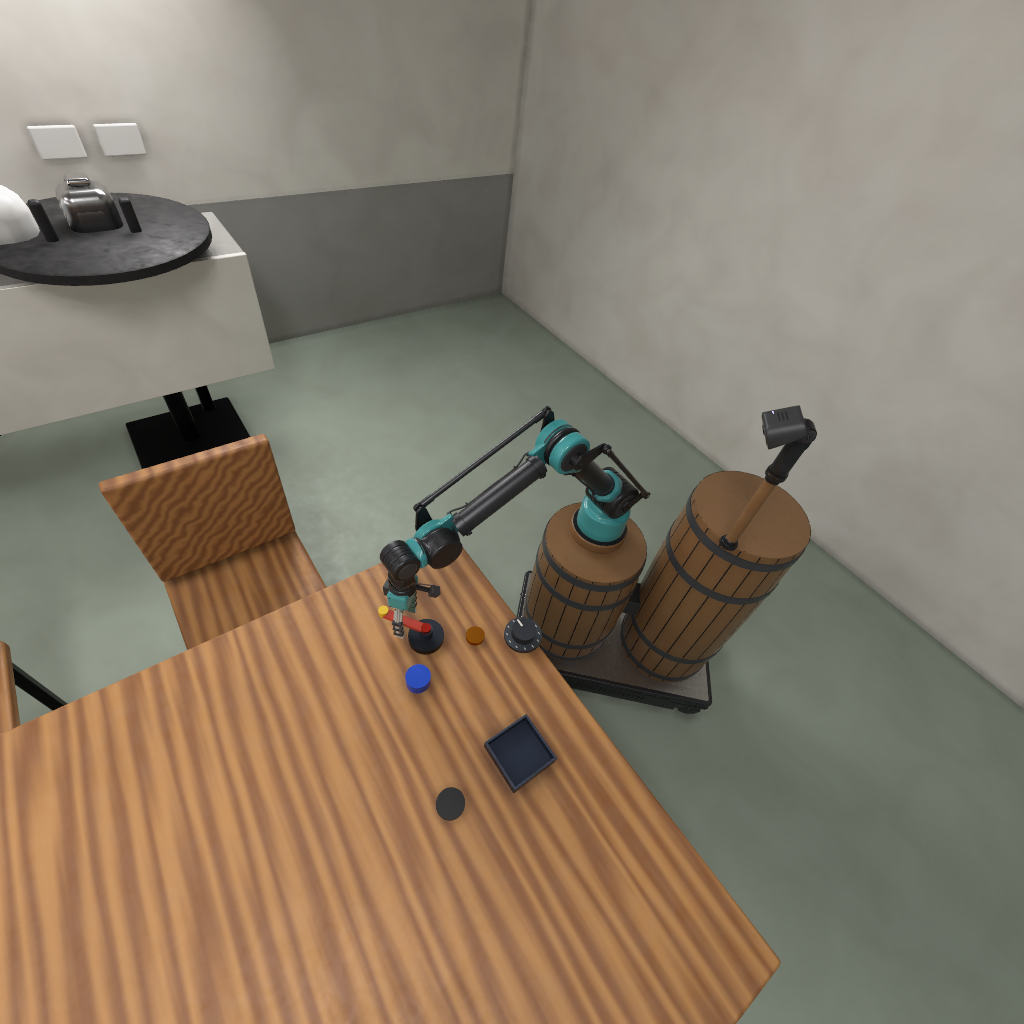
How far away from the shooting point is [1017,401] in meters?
2.043

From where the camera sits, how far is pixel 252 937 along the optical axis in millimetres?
1028

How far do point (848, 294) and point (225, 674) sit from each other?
2861mm

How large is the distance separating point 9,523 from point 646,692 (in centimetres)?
298.7

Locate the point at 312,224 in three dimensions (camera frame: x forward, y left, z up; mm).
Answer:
(3284, 1251, 1803)

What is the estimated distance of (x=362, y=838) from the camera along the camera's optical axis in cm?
115.7

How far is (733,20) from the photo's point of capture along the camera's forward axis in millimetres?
2344

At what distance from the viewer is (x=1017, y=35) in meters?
1.706

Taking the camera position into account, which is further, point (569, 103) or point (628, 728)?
point (569, 103)

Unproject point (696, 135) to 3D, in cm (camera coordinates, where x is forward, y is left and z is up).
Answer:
(266.7, -94.0, 191.8)

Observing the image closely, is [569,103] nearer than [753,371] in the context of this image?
No

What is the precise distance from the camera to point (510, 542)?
2723 millimetres

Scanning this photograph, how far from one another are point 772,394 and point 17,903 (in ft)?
10.892

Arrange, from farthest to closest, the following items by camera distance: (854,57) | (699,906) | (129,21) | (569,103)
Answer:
(569,103), (129,21), (854,57), (699,906)

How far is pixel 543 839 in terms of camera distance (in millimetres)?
1196

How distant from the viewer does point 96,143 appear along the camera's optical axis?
249.7 centimetres

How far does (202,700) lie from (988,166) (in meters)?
3.057

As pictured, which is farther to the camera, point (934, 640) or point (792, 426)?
point (934, 640)

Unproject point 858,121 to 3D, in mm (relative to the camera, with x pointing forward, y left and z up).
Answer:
(2119, -1402, 1580)

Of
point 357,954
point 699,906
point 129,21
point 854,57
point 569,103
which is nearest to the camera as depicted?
point 357,954

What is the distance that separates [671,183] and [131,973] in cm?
363.4

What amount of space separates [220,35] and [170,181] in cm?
71.7

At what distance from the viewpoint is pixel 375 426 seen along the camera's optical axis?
3.194m
